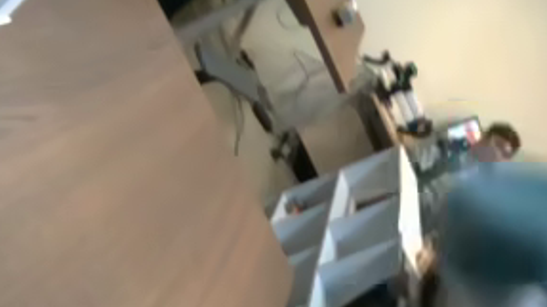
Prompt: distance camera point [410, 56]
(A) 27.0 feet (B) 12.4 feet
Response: (B)

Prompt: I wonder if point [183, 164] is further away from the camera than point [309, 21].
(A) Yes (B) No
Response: (B)

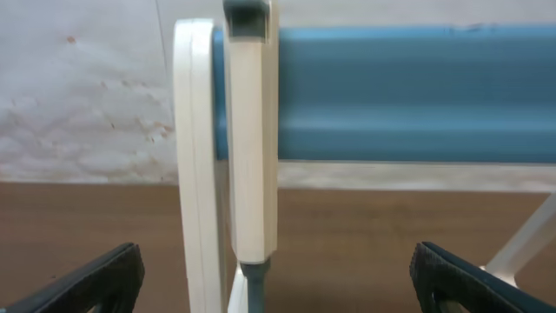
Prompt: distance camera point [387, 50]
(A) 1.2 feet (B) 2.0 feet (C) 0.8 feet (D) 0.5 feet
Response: (D)

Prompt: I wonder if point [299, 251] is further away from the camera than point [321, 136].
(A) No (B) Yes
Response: (B)

